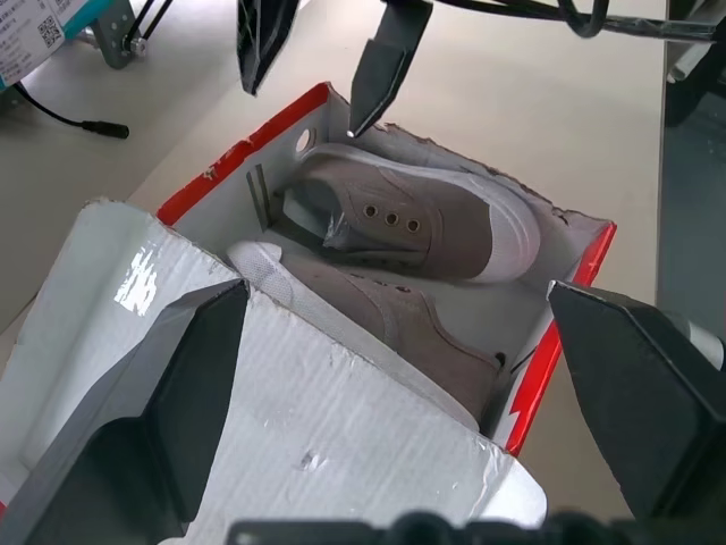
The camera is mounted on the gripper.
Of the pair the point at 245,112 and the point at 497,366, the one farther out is the point at 245,112.
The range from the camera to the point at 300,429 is 7.4 inches.
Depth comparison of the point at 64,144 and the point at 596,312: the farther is the point at 64,144.
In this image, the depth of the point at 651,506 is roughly 2.8 inches.
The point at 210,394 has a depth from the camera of 3.1 inches.
